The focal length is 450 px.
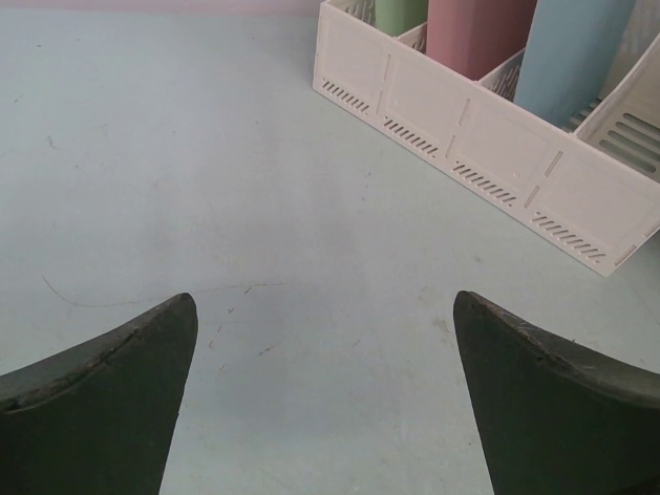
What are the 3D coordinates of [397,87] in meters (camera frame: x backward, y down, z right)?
(-0.393, -0.139, 0.059)

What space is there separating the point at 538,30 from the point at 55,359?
1.193 ft

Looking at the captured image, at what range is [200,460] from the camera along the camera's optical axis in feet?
0.811

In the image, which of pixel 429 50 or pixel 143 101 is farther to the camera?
pixel 143 101

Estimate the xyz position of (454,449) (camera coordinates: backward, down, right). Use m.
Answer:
(-0.265, 0.120, 0.074)

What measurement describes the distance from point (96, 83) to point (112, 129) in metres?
0.075

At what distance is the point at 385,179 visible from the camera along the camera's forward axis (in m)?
0.399

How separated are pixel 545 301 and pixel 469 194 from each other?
0.372 feet

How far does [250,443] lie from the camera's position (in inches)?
10.05

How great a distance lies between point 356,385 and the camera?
0.927 feet

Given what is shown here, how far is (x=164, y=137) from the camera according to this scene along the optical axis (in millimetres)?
402

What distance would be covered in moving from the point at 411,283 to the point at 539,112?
206 mm

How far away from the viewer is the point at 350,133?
43.2cm

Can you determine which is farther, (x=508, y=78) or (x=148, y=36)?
(x=148, y=36)

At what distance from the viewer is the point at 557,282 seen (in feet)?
1.147

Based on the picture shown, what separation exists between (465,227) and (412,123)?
4.16 inches

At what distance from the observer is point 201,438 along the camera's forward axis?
0.254 meters

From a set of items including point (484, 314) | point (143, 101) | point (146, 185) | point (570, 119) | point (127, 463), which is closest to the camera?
point (127, 463)

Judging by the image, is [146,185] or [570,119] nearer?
[146,185]

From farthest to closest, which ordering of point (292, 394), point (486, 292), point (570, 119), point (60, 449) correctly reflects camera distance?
point (570, 119) > point (486, 292) > point (292, 394) > point (60, 449)

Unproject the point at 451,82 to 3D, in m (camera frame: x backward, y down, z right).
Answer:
(-0.354, -0.130, 0.096)

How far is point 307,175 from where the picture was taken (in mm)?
392

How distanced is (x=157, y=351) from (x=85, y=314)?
0.687 ft
